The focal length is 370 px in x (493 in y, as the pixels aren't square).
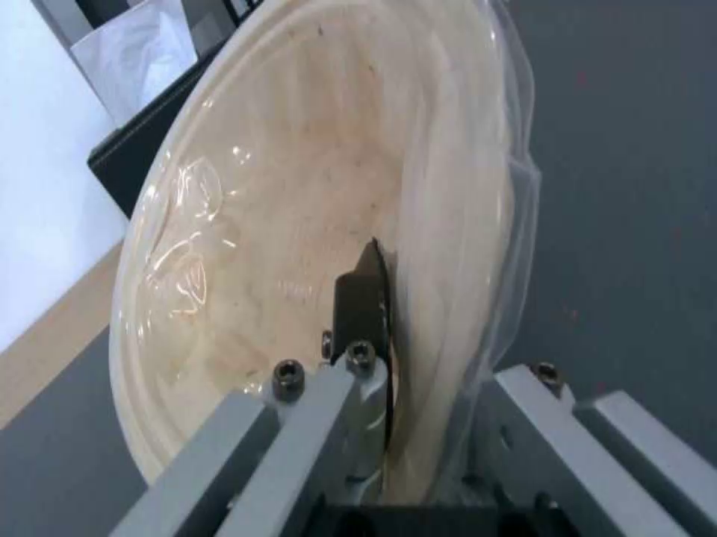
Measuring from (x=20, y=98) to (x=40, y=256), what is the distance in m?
0.162

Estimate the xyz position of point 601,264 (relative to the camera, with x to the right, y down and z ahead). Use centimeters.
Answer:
(9.6, -0.1, 14.4)

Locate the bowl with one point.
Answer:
(283,224)

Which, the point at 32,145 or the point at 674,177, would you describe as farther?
the point at 32,145

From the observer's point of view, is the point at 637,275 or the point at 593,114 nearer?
the point at 637,275

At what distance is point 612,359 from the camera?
12.3 cm

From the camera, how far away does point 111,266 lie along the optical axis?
514mm

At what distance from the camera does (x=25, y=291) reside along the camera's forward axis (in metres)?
0.516

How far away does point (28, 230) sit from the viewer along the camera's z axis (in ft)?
1.638

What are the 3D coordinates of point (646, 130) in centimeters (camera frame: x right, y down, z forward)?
(13.4, -4.8, 17.0)

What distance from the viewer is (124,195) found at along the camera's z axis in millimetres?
389

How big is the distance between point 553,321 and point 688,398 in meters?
0.043

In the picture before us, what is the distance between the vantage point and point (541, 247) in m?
0.162

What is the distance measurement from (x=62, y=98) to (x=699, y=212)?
0.652 metres

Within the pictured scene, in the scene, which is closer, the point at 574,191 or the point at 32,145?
the point at 574,191

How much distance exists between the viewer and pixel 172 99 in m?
0.399

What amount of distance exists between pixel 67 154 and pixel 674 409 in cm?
65.5

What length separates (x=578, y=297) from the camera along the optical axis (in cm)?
14.1
